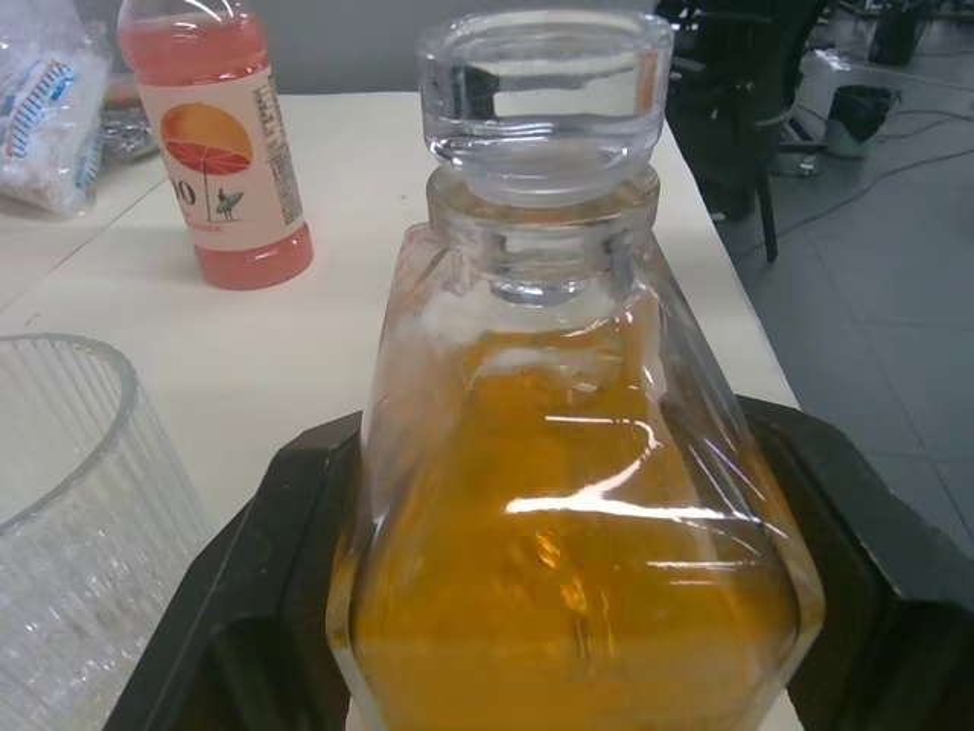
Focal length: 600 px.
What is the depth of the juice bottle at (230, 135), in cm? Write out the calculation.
True size ~ 5.7 cm
Edge pixels: (163, 150), (281, 124)
Size in pixels = sqrt((281 - 163)**2 + (150 - 124)**2) = 121 px
Depth = focal length * true size / size in pixels = 600 * 5.7 / 121 = 28.3 cm
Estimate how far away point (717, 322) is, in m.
0.283
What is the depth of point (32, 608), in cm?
10.1
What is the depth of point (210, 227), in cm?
30.1
